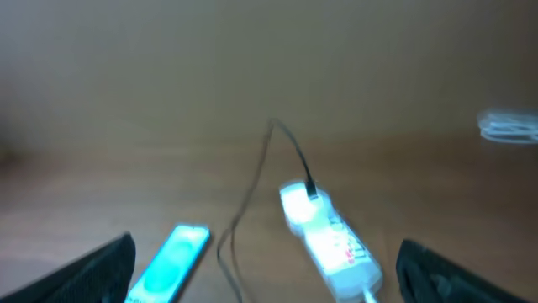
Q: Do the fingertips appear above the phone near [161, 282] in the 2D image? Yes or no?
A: Yes.
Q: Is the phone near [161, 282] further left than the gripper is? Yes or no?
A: Yes.
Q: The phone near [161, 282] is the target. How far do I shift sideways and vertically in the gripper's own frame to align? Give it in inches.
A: Left: 5.8in / down: 10.0in.
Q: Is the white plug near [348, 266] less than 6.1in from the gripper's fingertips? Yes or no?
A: No.
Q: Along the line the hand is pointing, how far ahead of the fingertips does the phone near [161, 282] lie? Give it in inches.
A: 7.7in.
